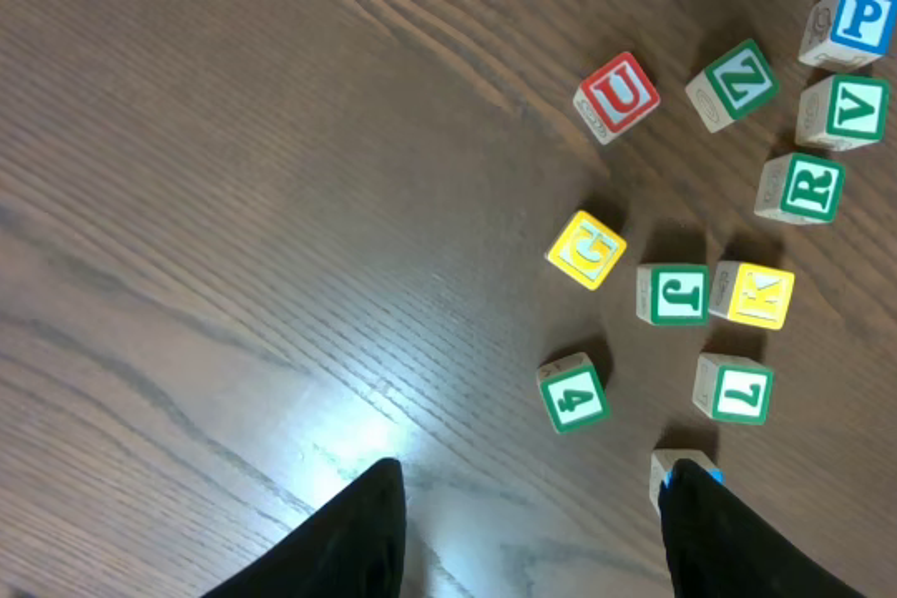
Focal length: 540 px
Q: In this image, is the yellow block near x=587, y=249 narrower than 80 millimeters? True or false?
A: true
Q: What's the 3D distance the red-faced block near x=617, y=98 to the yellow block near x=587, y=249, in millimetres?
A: 74 millimeters
